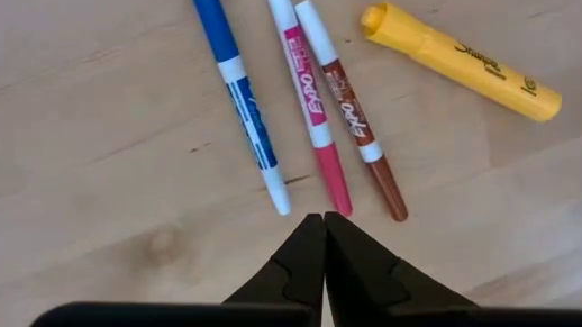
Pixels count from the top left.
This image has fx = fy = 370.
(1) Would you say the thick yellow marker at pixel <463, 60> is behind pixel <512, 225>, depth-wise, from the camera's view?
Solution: No.
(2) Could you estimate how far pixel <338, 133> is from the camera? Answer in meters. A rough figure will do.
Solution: 0.19 meters.
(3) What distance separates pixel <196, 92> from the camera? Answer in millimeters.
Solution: 171 millimeters.
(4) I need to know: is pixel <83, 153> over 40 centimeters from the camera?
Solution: No.
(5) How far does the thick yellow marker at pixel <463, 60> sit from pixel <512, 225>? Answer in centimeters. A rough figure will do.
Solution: 13 centimeters.
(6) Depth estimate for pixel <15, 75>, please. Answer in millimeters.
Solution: 150 millimeters.
